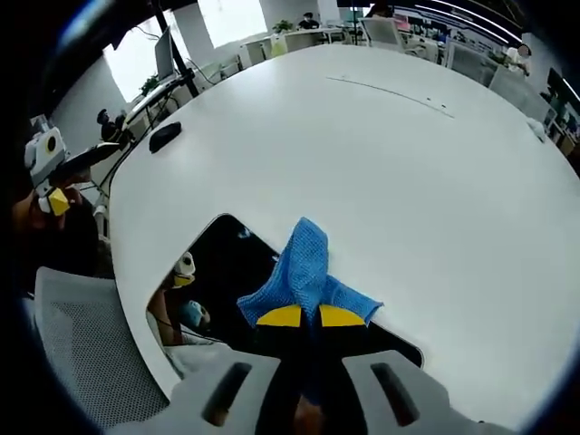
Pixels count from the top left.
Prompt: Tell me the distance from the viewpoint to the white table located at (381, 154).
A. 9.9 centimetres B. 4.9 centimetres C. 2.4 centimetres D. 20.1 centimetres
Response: D. 20.1 centimetres

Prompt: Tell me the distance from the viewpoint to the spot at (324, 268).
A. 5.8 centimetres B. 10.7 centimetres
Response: B. 10.7 centimetres

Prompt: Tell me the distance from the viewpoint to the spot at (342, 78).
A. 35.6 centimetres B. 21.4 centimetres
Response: A. 35.6 centimetres

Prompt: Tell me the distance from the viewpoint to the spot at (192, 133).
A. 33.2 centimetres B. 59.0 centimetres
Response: A. 33.2 centimetres

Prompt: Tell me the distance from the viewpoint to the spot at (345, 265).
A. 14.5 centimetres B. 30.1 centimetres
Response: A. 14.5 centimetres

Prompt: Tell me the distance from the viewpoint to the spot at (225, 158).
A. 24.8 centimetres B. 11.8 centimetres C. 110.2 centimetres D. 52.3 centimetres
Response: A. 24.8 centimetres

